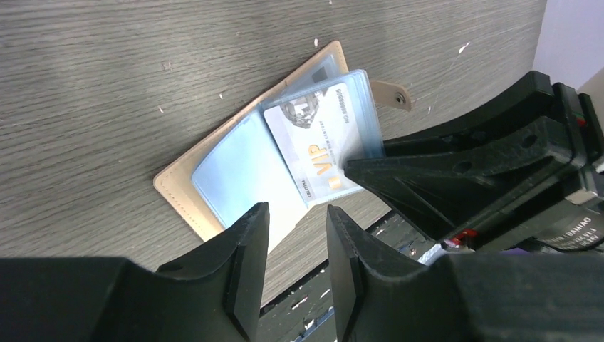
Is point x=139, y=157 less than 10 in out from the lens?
Yes.
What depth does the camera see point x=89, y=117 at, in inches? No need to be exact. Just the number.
6
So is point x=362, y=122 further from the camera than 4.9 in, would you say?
Yes.
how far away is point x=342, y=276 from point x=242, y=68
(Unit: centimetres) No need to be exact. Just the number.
14
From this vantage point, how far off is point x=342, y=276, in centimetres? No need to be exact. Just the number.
9
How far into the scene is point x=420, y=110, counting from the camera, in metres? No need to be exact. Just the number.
0.33
